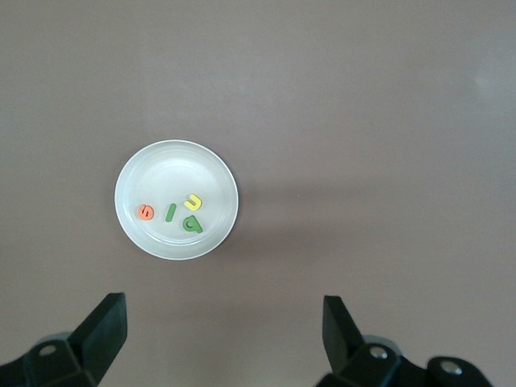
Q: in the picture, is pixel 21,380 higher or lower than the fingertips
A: Lower
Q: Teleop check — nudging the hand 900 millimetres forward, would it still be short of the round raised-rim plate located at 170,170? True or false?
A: False
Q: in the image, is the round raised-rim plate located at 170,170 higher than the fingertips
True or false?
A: True
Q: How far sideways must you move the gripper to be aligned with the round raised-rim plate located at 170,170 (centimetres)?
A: Left 11.7 centimetres
